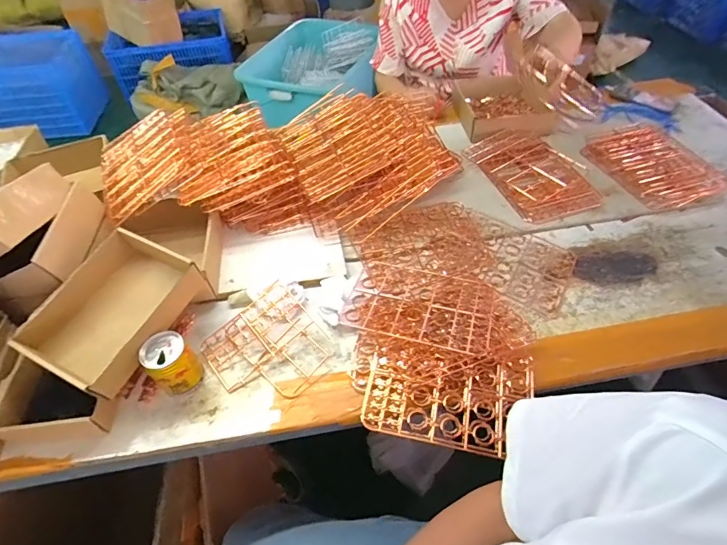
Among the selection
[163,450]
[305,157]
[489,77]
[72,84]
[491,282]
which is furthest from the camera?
[72,84]

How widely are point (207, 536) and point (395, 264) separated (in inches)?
25.24

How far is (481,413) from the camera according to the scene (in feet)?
1.891

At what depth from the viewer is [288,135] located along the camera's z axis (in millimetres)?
891

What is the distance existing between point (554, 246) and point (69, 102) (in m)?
2.264

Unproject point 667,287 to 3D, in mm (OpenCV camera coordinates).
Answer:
(515, 25, 714)

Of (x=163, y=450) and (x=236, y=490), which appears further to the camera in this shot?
(x=236, y=490)

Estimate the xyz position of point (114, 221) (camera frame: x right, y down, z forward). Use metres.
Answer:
(-0.431, -0.088, 0.732)

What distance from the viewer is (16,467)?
1.880 feet

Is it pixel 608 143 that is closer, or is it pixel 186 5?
pixel 608 143

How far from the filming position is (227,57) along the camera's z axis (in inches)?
83.51

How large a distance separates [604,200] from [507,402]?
48.5cm

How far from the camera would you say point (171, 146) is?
2.513 ft

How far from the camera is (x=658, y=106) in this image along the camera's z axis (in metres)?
1.004

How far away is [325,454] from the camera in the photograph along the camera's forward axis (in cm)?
113.7

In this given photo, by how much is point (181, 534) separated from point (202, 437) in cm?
32.3

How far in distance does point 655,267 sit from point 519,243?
233 mm

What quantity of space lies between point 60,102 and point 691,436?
253.5cm

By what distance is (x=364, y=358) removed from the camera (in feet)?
2.128

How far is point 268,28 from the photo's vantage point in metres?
2.260

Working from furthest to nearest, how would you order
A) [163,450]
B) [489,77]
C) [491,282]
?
[489,77] > [491,282] > [163,450]

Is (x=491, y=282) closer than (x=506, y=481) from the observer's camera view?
No

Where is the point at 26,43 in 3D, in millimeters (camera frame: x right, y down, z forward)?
(-1584, -1079, 1988)
